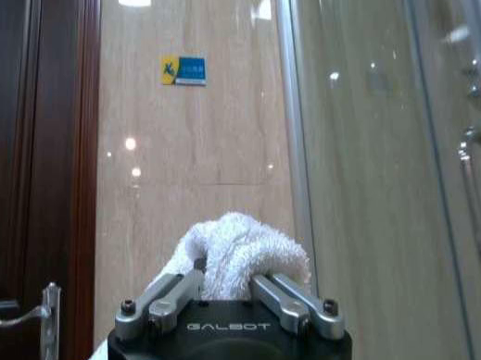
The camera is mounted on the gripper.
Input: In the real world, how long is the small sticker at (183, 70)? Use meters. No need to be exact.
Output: 0.11 m.
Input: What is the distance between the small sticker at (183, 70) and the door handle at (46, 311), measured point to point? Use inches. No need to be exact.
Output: 21 in.
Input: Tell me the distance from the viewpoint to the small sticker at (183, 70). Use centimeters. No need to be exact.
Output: 77 cm.
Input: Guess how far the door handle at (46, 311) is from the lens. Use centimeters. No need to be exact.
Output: 71 cm.
